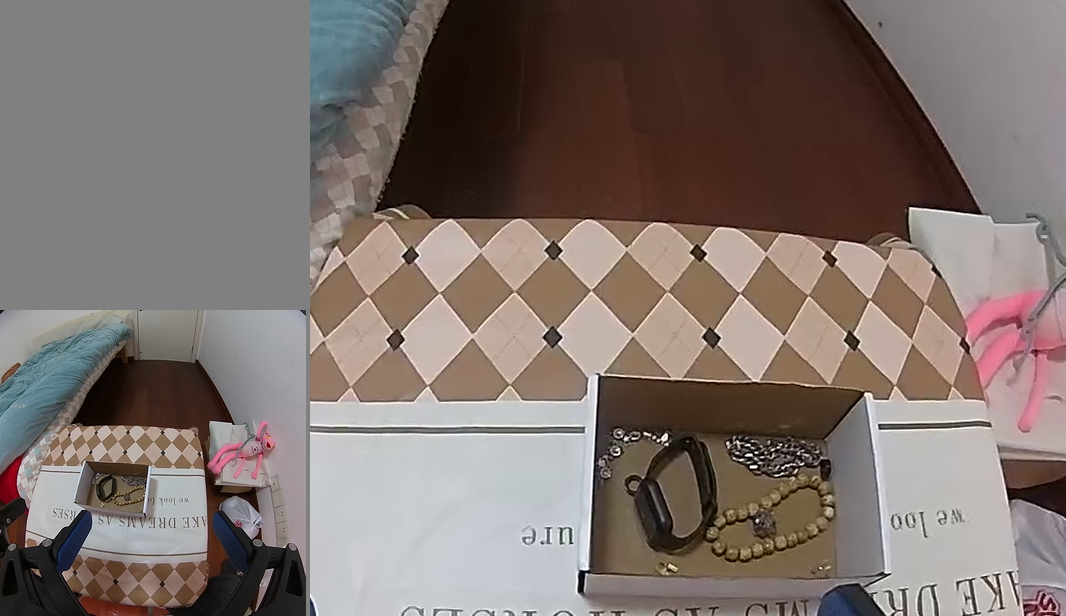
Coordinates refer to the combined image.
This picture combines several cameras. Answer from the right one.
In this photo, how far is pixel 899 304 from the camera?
1.754 feet

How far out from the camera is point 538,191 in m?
1.170

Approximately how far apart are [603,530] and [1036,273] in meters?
0.914

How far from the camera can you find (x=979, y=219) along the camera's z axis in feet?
3.221

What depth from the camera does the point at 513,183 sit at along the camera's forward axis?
1.174 metres

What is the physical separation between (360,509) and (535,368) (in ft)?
0.531

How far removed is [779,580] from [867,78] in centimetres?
164.9

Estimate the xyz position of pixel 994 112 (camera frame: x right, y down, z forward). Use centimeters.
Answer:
(67.3, -43.8, 116.1)

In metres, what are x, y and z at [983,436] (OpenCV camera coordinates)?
(0.256, 0.096, 0.471)

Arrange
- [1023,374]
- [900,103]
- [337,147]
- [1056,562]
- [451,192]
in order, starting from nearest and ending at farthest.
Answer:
[337,147]
[1056,562]
[1023,374]
[451,192]
[900,103]

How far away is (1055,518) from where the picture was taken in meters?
0.791

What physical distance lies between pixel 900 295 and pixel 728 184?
77.4 cm

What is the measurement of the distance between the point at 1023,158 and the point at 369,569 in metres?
1.265

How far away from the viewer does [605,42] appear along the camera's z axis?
154.1 cm

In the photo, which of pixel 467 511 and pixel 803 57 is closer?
pixel 467 511

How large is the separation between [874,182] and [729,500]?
1.139m

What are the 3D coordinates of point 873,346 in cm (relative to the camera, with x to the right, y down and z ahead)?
(15.8, 2.8, 50.1)

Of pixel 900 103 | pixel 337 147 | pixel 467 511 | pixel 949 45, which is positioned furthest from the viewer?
pixel 900 103

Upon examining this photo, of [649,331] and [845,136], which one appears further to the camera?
[845,136]

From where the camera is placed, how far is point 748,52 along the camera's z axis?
5.295 feet

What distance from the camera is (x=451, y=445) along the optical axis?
389mm

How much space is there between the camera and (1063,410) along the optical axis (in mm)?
829

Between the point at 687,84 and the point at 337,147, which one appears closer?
the point at 337,147
